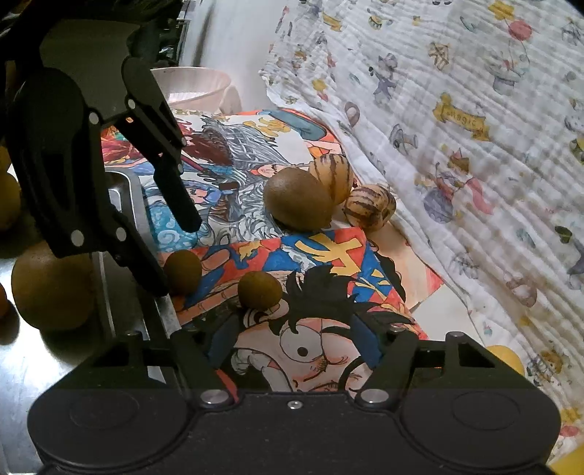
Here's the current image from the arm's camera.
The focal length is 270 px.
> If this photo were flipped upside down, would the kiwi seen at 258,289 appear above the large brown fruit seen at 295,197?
yes
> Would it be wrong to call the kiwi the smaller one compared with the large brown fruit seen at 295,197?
no
